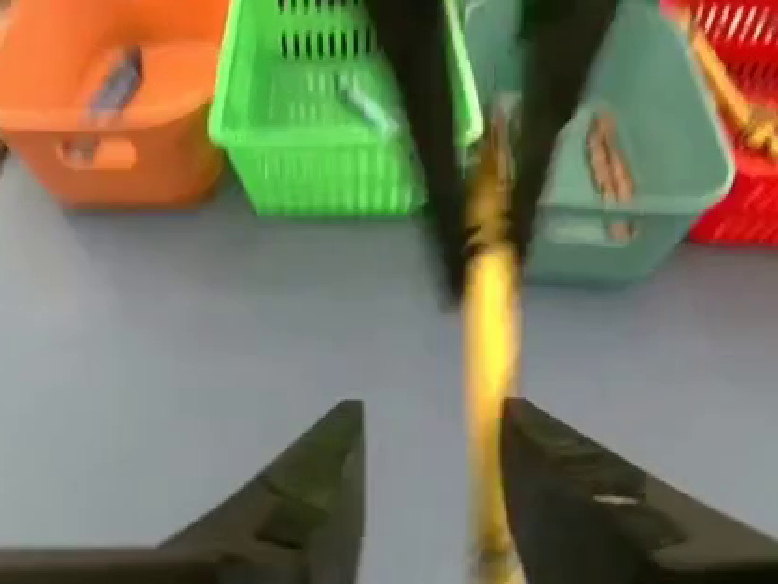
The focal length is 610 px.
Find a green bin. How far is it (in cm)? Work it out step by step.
Position in the image: (644, 81)
Opposite edges: (592, 282), (692, 57)
Apparent span = √((692 − 592)² + (282 − 57)²) = 246 px
True span ≈ 11.4 cm
Distance from the camera = focal length × true span / apparent span = 610 × 11.4 / 246 = 28.3 cm
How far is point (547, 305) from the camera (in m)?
0.27
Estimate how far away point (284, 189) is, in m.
0.27
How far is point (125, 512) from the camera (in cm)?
21.4
